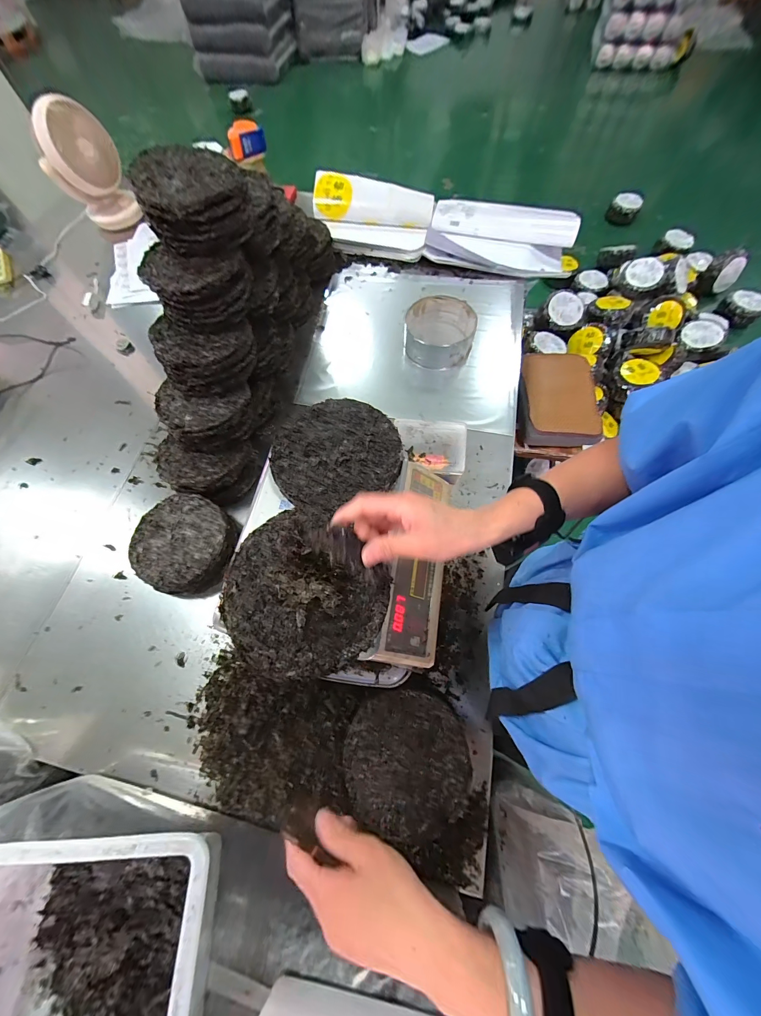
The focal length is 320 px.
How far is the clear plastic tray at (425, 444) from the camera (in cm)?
77.1
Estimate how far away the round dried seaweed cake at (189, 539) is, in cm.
73.9
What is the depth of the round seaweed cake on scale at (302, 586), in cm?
38.9
